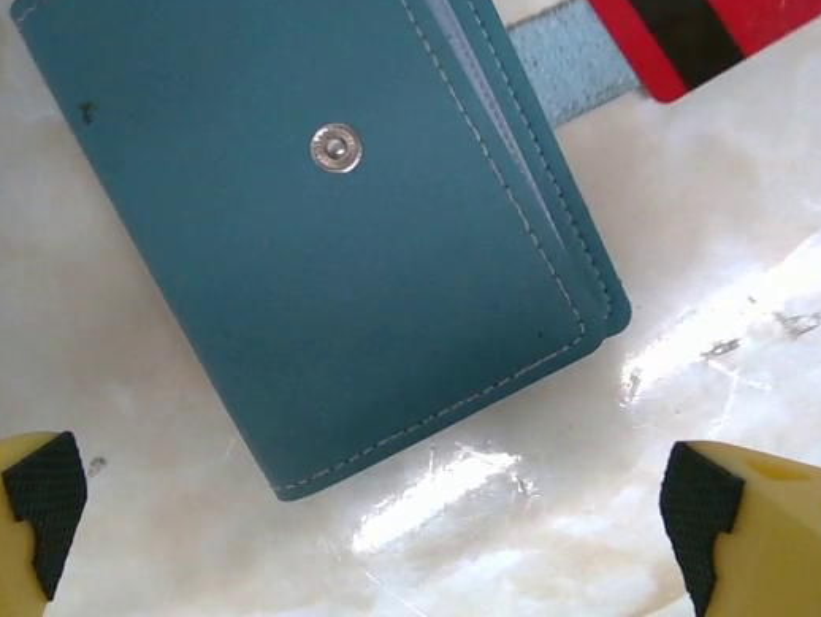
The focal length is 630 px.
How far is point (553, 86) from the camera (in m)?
0.125
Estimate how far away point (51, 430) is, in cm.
13.8
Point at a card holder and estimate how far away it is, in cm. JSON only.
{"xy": [281, 70], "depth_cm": 10.9}
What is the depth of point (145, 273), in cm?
13.3
